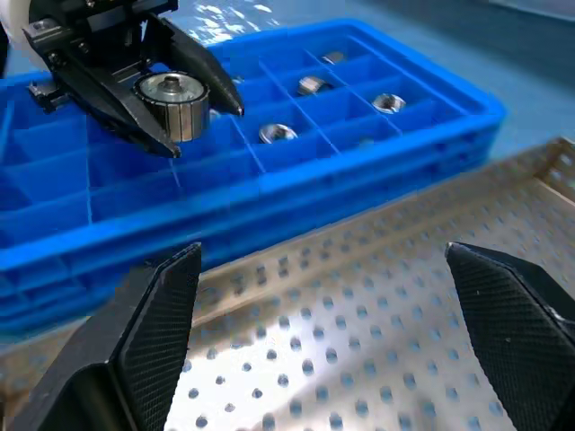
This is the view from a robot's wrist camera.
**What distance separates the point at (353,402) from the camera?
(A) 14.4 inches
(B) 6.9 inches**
(B) 6.9 inches

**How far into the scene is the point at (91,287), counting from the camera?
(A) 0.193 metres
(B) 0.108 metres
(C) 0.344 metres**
(A) 0.193 metres

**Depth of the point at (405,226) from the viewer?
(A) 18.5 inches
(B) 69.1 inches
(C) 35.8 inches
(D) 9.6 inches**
(D) 9.6 inches

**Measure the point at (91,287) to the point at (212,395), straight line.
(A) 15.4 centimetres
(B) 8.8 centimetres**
(B) 8.8 centimetres

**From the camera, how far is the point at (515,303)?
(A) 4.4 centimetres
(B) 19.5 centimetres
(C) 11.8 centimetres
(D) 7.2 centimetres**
(D) 7.2 centimetres

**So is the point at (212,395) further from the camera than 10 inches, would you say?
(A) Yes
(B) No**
(B) No

